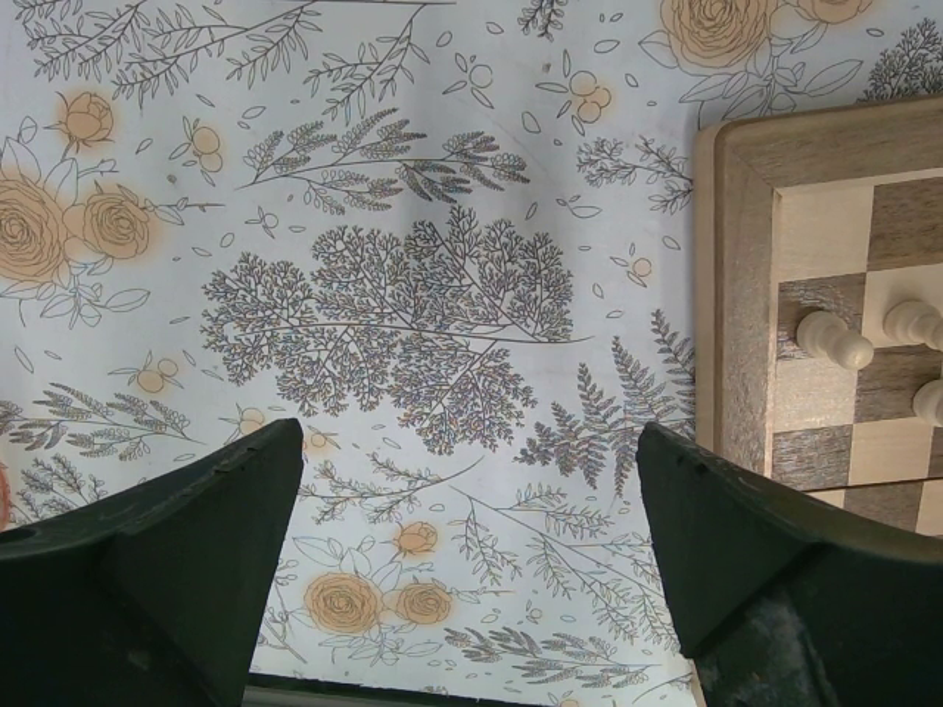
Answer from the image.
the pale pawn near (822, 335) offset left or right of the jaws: Right by 124 millimeters.
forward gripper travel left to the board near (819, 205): 85 millimeters.
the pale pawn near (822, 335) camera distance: 200 millimeters.
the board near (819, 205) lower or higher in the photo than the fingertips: Higher.
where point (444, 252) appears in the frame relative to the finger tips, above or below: Above.
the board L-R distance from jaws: Right by 120 millimeters.
